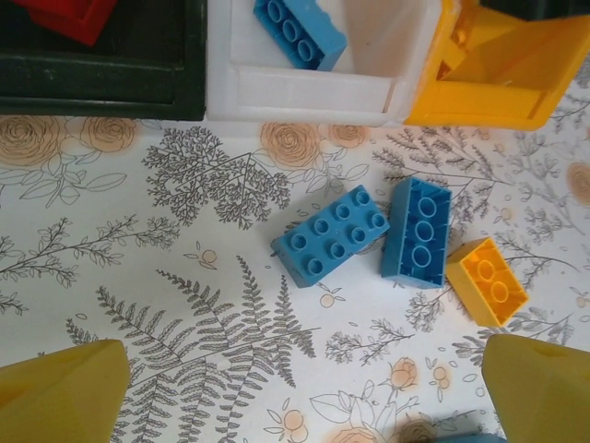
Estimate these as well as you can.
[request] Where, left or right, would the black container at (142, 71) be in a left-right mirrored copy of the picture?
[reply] right
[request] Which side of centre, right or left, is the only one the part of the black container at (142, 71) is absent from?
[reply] right
